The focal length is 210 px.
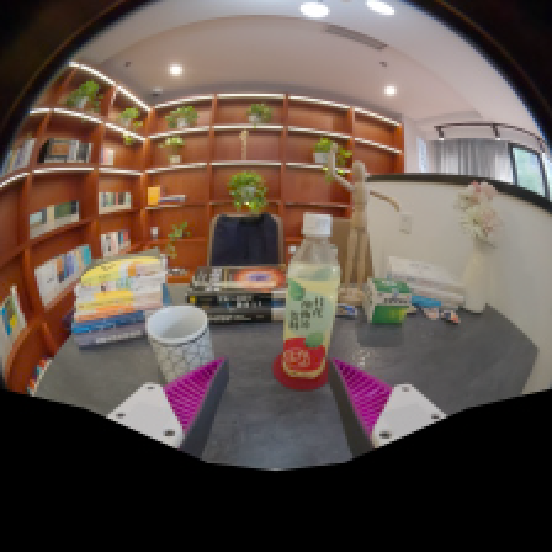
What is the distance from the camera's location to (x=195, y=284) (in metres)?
0.448

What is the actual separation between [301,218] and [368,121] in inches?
64.21

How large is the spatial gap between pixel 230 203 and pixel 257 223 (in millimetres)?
1444

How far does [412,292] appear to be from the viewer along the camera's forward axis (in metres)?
0.470

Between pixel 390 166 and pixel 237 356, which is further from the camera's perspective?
pixel 390 166

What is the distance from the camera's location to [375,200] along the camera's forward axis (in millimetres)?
1184

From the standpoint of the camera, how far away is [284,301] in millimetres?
435

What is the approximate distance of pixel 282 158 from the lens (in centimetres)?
207.5

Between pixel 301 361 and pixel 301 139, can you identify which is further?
pixel 301 139

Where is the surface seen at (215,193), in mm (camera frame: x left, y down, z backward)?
(698, -919, -2245)

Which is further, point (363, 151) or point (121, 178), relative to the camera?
point (363, 151)

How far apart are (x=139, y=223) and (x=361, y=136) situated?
115.88 inches

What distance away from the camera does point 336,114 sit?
204.0 centimetres

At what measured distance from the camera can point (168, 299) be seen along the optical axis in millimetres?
403

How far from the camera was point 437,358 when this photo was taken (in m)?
0.285

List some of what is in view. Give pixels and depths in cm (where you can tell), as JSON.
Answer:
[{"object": "clear plastic bottle", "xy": [306, 301]}, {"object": "grey table", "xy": [457, 358]}, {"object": "patterned white cup", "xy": [178, 341], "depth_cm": 20.5}, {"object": "dark chair", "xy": [245, 242], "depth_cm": 102.9}, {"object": "white partition", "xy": [457, 235], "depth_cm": 59.1}]

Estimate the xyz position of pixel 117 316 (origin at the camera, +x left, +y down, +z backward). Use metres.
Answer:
(0.301, 0.079, -0.314)

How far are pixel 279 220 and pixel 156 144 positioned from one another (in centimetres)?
216.7
